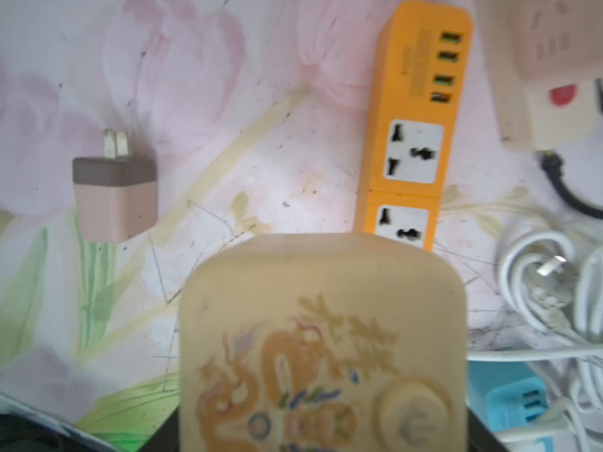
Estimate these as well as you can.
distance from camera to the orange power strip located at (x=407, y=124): 0.15m
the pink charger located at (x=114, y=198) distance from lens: 0.15m
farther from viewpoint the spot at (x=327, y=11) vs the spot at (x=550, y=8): the spot at (x=327, y=11)
